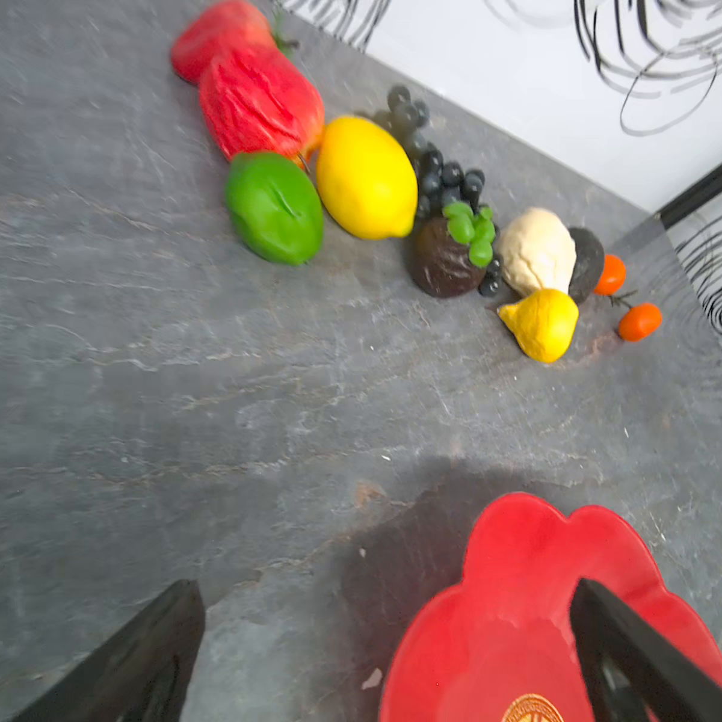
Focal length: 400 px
### gripper needs to close in on the beige lumpy fruit located at (x=534, y=246) — up or down in the frame? Answer in JSON.
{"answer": "up"}

### Please indicate whether the gripper jaws are to the right or left of the beige lumpy fruit located at (x=534, y=246) in the image. Answer in JSON.
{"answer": "left"}

### Relative to the beige lumpy fruit located at (x=534, y=246), how far left/right, up/down and forward/back is the red scalloped fruit bowl located at (x=486, y=655), using the camera's directions? In inches, please. Use signs: + is left and up and forward. Answer in JSON.
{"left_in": 2.8, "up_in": -9.9, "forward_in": -4.8}

